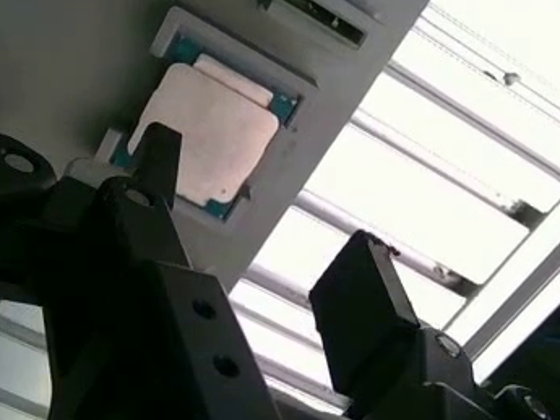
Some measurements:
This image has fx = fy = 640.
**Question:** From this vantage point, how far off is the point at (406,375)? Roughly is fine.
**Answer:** 11 centimetres

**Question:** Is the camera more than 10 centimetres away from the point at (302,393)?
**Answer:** Yes

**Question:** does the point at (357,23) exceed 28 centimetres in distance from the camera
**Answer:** No

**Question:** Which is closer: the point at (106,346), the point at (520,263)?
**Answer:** The point at (106,346)

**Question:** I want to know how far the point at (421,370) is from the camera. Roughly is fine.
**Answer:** 11 centimetres

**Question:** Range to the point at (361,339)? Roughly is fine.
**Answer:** 13 centimetres

